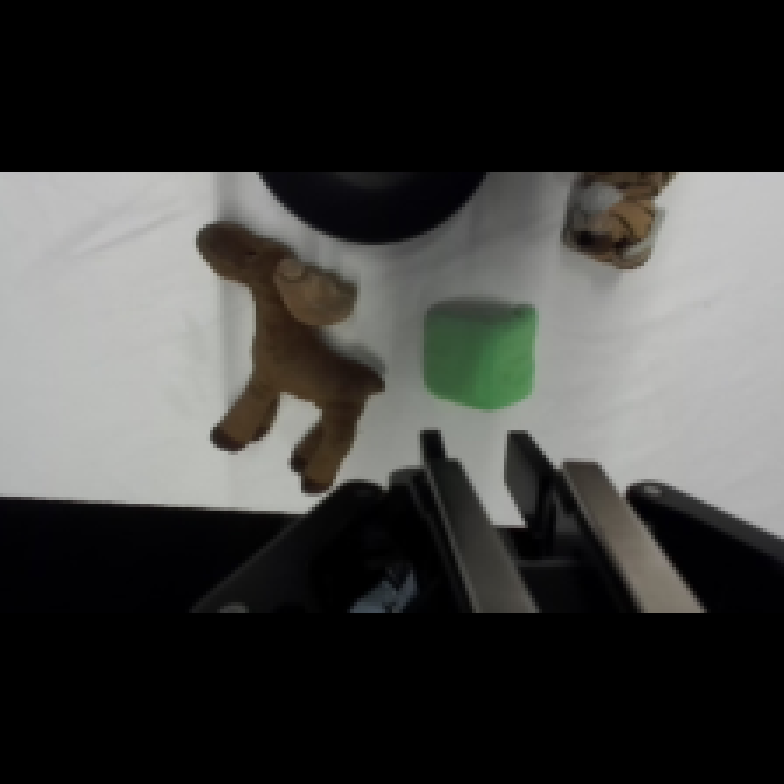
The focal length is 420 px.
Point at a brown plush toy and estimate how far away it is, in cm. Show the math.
Position in the image: (617, 218)
Endpoints: (576, 203), (661, 224)
Size in pixels = √((661 − 576)² + (224 − 203)²) = 88 px
Physical size ≈ 6.4 cm
Distance = focal length × physical size ÷ size in pixels = 420 × 6.4 ÷ 88 = 30.5 cm
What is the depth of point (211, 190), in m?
0.339
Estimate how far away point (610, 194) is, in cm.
30.2
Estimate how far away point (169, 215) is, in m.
0.345
